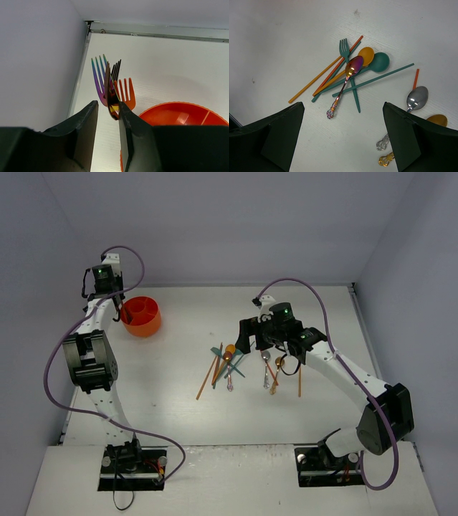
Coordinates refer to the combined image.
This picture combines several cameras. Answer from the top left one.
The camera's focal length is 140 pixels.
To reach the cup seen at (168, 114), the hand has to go right.
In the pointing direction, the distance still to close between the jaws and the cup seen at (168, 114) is 2 centimetres.
